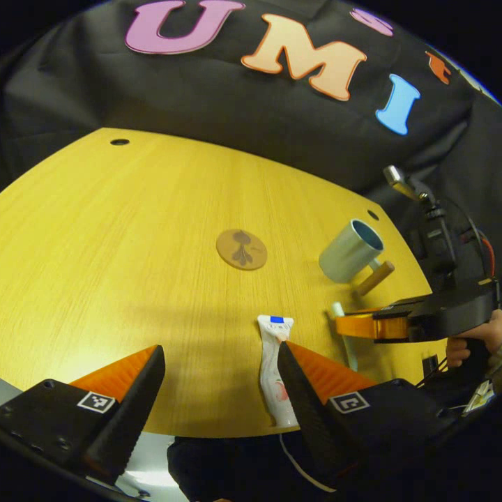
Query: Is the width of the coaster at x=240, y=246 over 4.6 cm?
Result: Yes
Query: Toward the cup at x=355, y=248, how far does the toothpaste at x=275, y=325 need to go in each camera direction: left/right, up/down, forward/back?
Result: 14.1 cm right / 10.4 cm up / 5.6 cm forward
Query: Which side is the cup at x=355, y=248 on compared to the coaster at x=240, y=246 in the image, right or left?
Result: Right
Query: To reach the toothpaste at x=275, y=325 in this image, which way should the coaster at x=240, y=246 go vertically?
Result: Down
